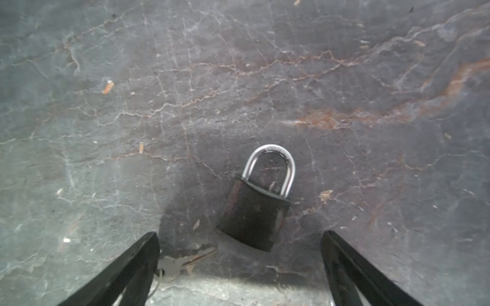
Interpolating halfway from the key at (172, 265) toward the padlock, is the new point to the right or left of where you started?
right
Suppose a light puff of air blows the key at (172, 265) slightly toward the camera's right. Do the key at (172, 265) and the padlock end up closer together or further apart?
closer together
